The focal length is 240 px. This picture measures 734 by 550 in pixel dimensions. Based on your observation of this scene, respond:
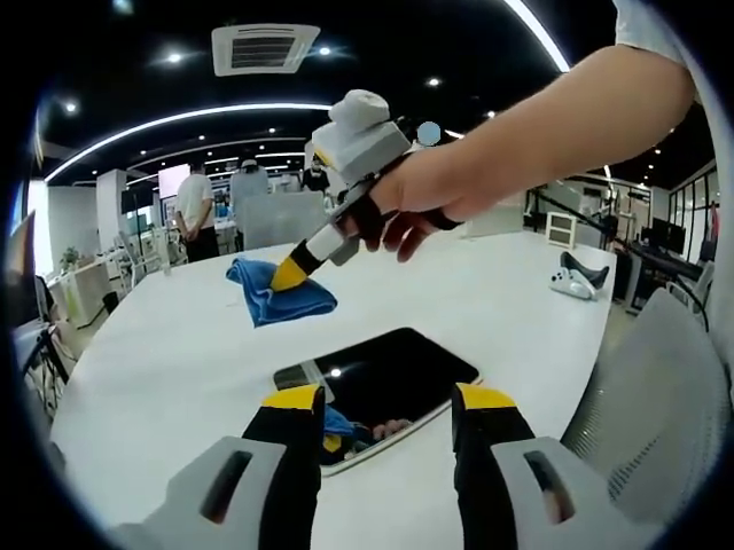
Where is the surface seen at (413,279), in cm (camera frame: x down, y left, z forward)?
(-0.5, -8.1, 64.6)

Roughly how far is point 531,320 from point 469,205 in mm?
359

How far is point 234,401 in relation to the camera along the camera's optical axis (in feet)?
0.766

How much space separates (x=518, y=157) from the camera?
5.40 inches

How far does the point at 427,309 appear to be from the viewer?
0.478m

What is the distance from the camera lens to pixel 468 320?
1.422 ft

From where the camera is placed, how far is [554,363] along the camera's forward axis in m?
0.291

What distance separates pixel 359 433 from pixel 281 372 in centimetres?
14.1

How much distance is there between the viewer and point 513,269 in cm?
72.8

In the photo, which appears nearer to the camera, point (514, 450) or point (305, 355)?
point (514, 450)

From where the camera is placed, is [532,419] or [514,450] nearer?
[514,450]

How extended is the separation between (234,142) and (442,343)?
263.67 inches

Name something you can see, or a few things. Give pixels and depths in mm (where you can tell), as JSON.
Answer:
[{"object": "white table", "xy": [172, 354]}, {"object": "blue cleaning cloth", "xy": [281, 297], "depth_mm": 222}]

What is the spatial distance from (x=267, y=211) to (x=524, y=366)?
1272 millimetres

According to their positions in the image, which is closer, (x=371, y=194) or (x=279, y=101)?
(x=371, y=194)

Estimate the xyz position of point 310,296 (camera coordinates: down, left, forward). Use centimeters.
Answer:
(1.5, 7.2, 23.5)

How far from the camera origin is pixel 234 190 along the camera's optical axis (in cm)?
178.3

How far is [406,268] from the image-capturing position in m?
0.731
